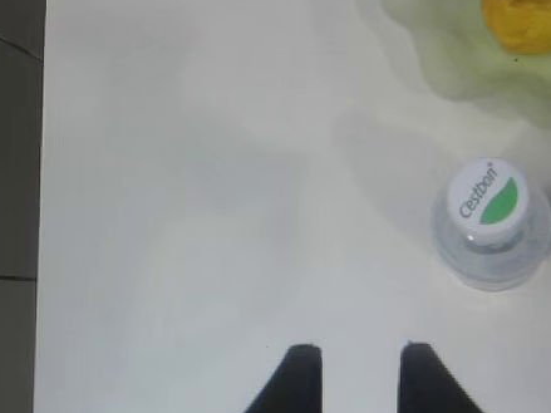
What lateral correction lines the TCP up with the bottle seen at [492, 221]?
Roughly 2.1 in to the right for the bottle seen at [492, 221].
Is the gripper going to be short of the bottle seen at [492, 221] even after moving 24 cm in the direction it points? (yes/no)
no
